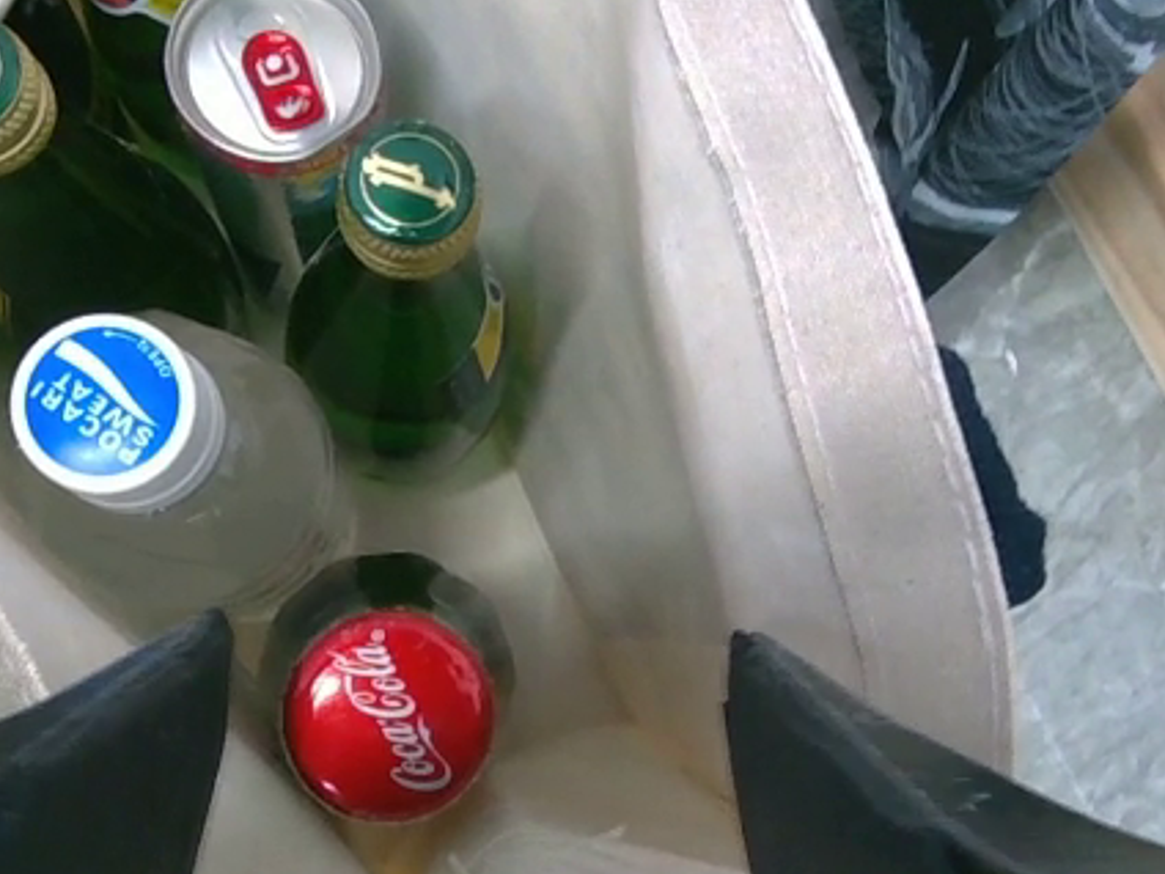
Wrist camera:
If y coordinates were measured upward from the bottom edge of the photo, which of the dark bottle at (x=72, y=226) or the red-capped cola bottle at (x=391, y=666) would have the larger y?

the dark bottle

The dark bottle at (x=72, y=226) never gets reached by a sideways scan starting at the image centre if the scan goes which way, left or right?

right

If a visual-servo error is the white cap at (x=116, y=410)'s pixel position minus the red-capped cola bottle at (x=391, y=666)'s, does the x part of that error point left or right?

left

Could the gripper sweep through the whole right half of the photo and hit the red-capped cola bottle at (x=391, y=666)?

no

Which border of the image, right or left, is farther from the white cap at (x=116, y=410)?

right

